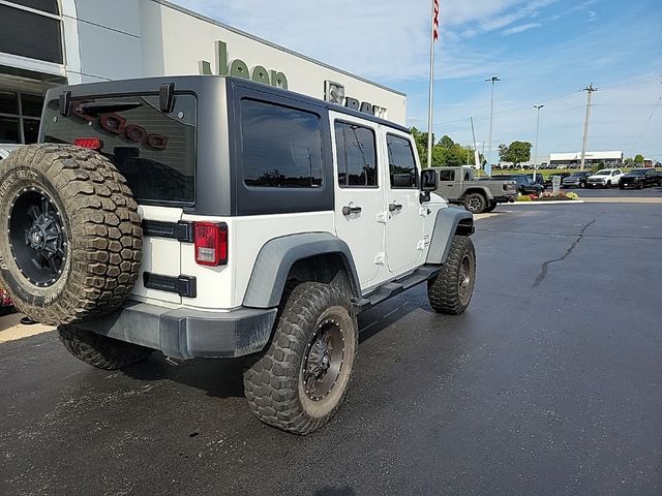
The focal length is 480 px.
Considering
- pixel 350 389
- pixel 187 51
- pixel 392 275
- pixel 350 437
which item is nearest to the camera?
pixel 350 437

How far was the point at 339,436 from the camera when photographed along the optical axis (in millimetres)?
3041

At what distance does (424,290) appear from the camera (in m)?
6.95

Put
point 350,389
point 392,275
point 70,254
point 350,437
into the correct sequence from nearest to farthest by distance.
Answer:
point 70,254
point 350,437
point 350,389
point 392,275

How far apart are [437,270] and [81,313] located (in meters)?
3.55

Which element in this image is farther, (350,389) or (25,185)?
(350,389)

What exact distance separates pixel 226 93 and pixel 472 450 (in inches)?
99.2

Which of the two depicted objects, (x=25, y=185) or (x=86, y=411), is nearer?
(x=25, y=185)

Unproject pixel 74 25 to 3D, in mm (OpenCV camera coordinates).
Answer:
(-5333, -4644, 9953)

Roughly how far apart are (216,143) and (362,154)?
1.60 m

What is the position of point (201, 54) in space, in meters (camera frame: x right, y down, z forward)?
(-3.47, -5.19, 12.78)

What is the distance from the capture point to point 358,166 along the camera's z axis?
150 inches

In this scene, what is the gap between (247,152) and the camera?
108 inches

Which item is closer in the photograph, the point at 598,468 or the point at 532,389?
the point at 598,468

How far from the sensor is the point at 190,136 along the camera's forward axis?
8.64 ft

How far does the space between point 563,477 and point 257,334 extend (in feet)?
6.08

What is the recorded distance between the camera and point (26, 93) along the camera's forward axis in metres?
11.6

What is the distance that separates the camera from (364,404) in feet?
11.4

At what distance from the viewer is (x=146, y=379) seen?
385 centimetres

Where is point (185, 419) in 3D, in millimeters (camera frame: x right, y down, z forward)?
(-986, 1161, 3240)

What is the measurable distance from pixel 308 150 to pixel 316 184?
0.24 meters

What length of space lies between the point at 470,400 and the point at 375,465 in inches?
44.3

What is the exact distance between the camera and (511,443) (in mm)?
2953
